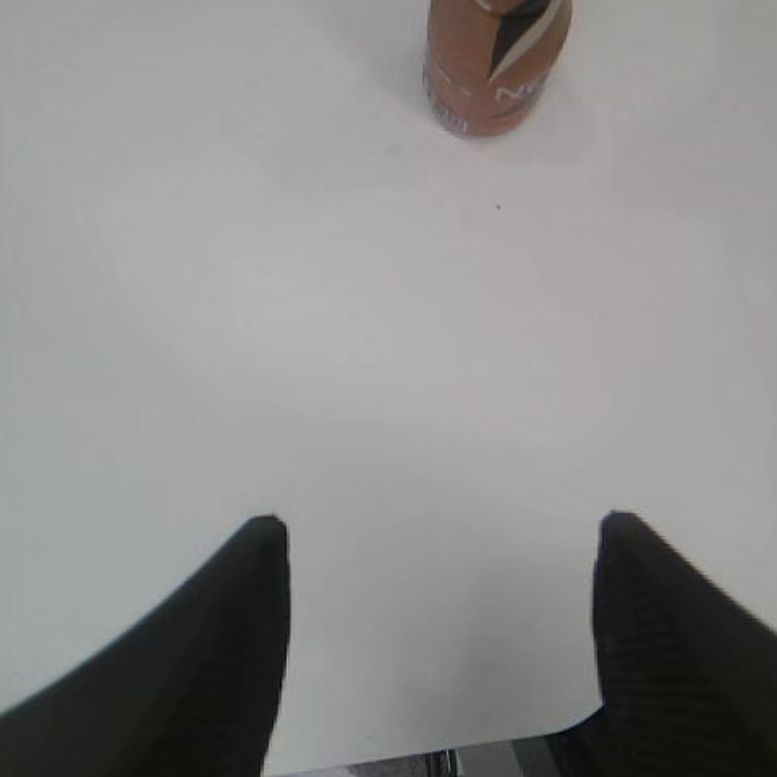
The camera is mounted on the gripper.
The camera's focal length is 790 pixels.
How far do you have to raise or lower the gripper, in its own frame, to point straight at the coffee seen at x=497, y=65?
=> 69 millimeters up
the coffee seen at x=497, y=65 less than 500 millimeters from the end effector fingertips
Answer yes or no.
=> yes
